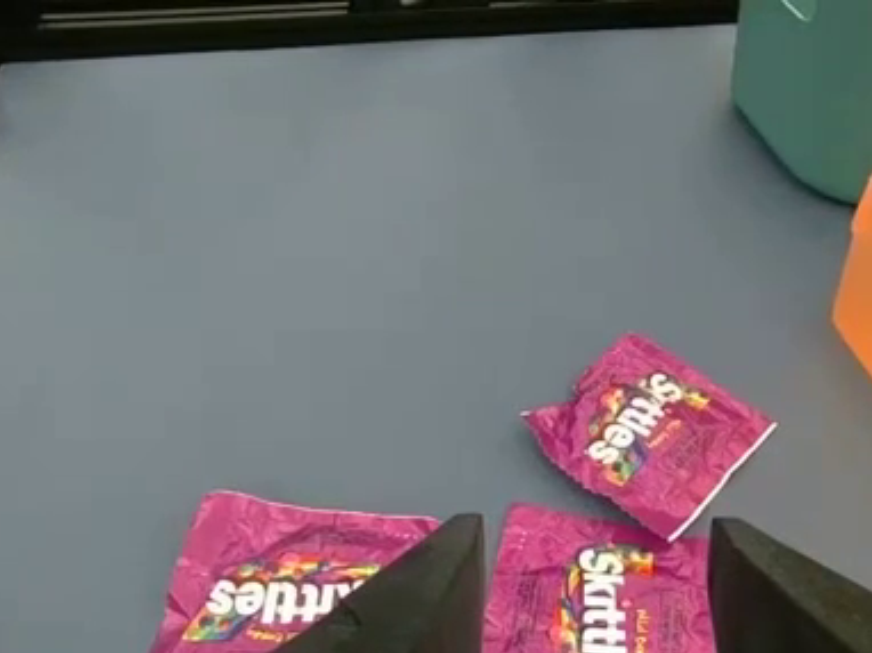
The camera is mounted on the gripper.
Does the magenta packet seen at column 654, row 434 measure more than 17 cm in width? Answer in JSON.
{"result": false}
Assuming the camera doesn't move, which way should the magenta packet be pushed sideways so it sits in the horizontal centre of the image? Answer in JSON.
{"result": "left"}
